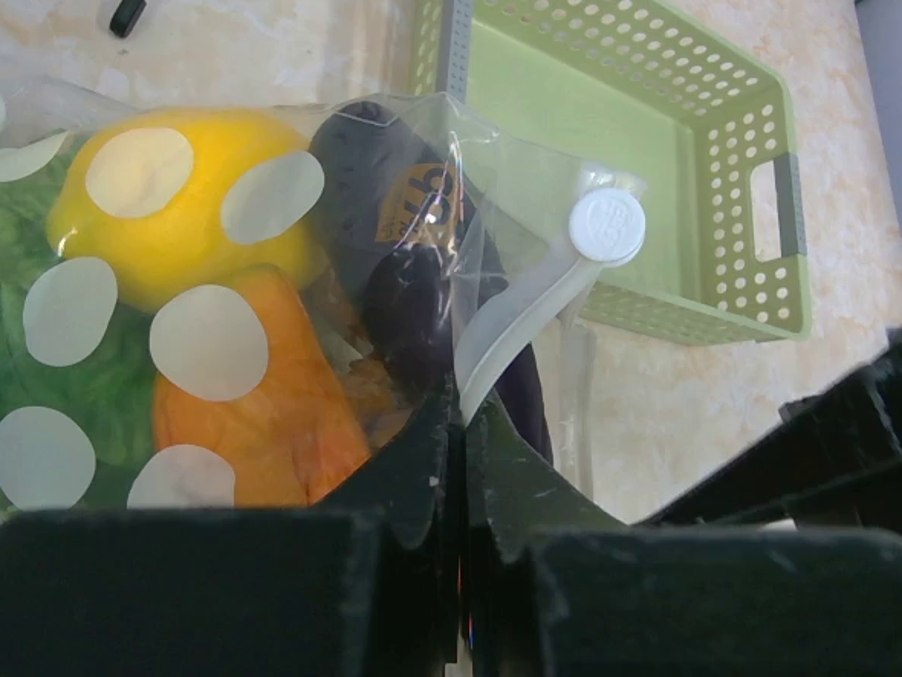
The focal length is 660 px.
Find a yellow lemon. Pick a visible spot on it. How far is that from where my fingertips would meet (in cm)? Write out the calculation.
Where the fingertips would meet: pixel (461, 396), depth ~ 14.9 cm
Yellow lemon: pixel (152, 202), depth ~ 17.2 cm
Forward = object depth - fingertip depth = 17.2 - 14.9 = 2.3 cm
Right of the fingertips ~ -8.1 cm
Down from the fingertips ~ -4.8 cm
Distance = sqrt(forward**2 + right**2 + down**2) = sqrt(2.3**2 + (-8.1)**2 + (-4.8)**2) = 9.7 cm
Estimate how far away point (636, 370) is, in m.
0.47
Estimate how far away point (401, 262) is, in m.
0.15
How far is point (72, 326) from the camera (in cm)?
16.8
